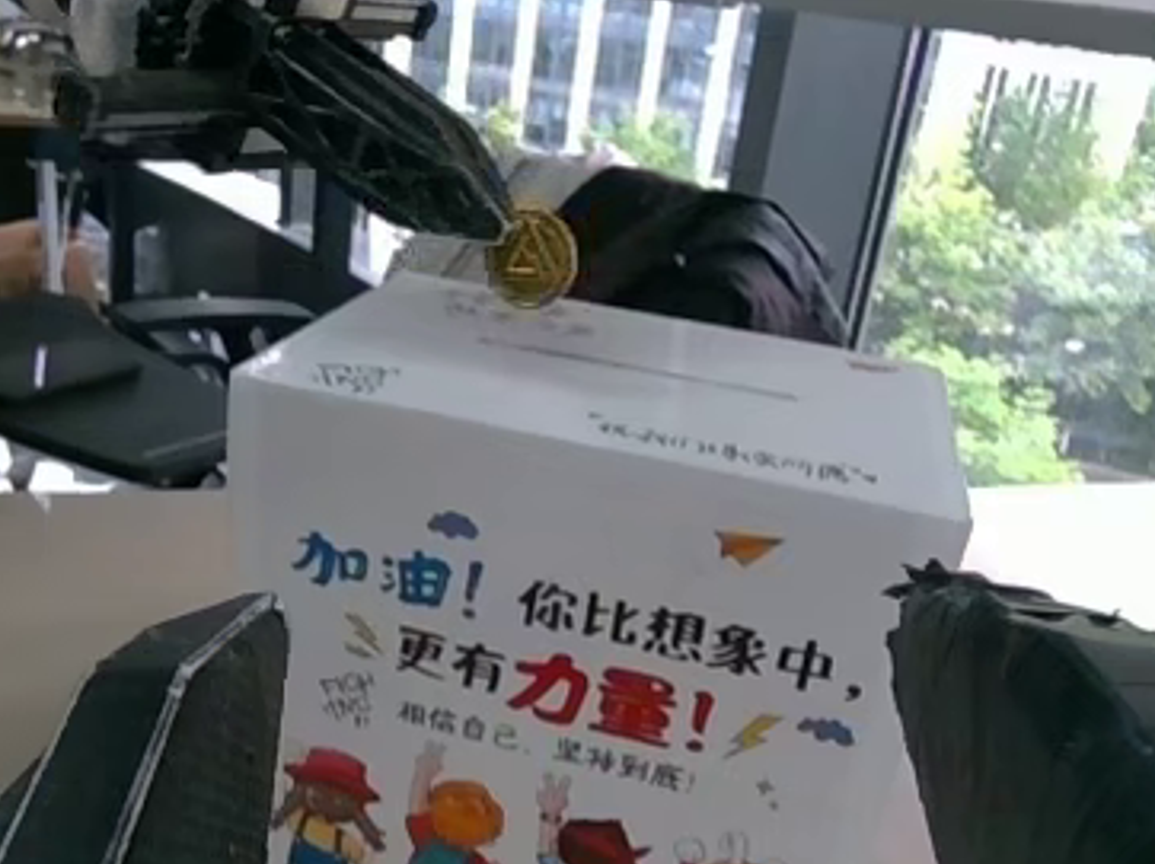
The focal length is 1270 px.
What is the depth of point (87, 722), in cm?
7.7
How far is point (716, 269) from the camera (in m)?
0.75
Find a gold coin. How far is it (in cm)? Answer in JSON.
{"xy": [534, 269], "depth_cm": 34.4}
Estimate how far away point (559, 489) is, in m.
0.29
